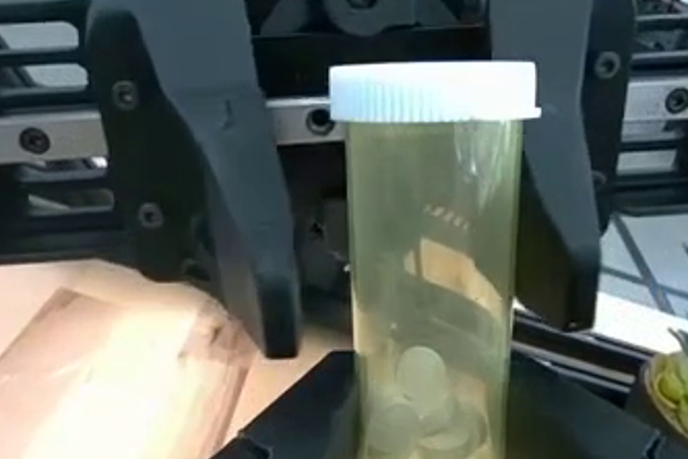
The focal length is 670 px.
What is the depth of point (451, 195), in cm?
8.4
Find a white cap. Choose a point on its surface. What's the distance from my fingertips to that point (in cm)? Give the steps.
Where the fingertips would meet: pixel (435, 376), depth: about 10.9 cm
White cap: pixel (405, 92), depth: about 7.9 cm
Forward = object depth - fingertip depth = 7.9 - 10.9 = -3.0 cm
Right of the fingertips: about -0.6 cm
Down from the fingertips: about -3.9 cm
Straight-line distance = sqrt(forward^2 + right^2 + down^2) = sqrt((-3.0)^2 + (-0.6)^2 + (-3.9)^2) = 5.0 cm
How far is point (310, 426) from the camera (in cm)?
7.7
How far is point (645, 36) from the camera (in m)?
0.15
